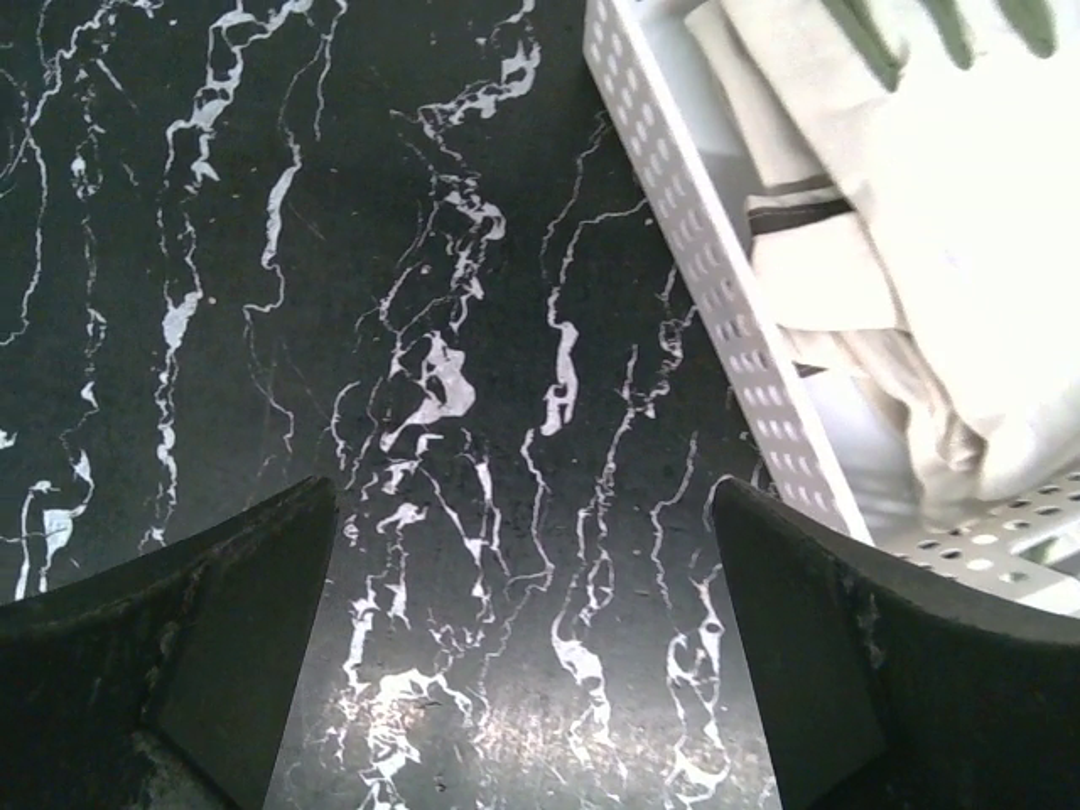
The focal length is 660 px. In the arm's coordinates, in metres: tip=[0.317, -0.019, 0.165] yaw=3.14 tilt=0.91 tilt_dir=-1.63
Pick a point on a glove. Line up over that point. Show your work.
Glove: at (954, 161)
Spot straight below the gripper: (506, 465)
Error right in the picture: about 0.174 m
Error up in the picture: about 0.120 m
Picture right, in the arm's axes = (cos(yaw), sin(yaw)) = (cos(3.14), sin(3.14)) = (-1.000, 0.002)
Picture up, in the arm's axes = (-sin(yaw), cos(yaw)) = (-0.002, -1.000)
Move = error right * picture right + error up * picture up = 0.174 * (-1.000, 0.002) + 0.120 * (-0.002, -1.000) = (-0.174, -0.120) m
Target = tip + move = (0.317, -0.019) + (-0.174, -0.120) = (0.143, -0.139) m
Distance to move = sqrt((-0.174)^2 + (-0.120)^2) = 0.211 m
Already lined up (within 0.02 m)? 0.211 >= 0.02, so no
